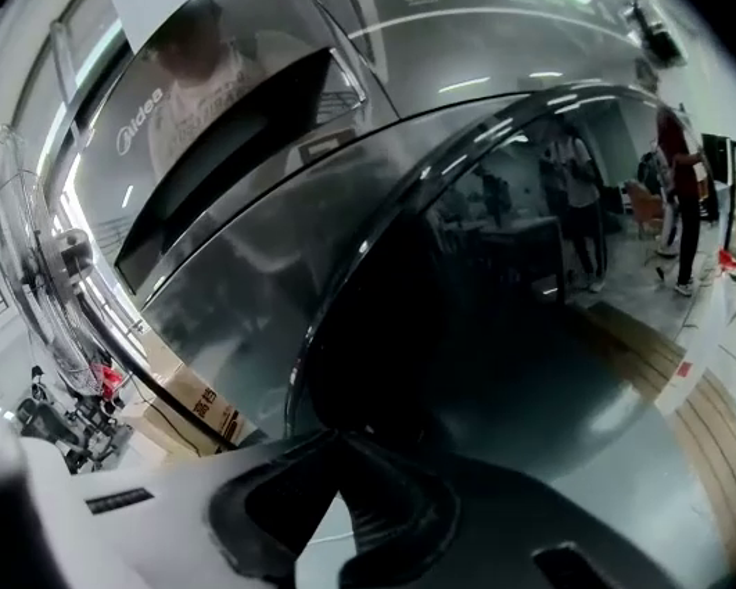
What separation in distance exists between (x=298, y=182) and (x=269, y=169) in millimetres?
13

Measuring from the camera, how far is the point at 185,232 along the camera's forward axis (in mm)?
82

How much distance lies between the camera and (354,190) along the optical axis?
0.079 m

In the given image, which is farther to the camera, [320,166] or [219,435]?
[219,435]

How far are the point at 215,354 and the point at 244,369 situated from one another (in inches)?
0.91

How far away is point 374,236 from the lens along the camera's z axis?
0.100 m

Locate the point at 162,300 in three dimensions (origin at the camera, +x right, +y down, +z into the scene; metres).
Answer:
(-0.129, -0.001, 0.098)

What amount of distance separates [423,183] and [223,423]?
1.223 m

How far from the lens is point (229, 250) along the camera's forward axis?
85 mm

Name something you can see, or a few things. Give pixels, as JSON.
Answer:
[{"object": "dark glass door", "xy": [526, 282]}]

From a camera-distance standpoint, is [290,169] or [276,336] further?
[276,336]

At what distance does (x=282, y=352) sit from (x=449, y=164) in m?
0.136

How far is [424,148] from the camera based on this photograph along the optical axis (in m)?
0.089

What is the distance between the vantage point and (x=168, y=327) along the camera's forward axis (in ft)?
0.352

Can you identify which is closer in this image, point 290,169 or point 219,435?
point 290,169

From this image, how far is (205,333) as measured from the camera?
0.354 feet

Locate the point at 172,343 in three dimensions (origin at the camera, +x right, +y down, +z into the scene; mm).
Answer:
(-144, 32, 114)

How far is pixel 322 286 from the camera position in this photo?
0.350ft
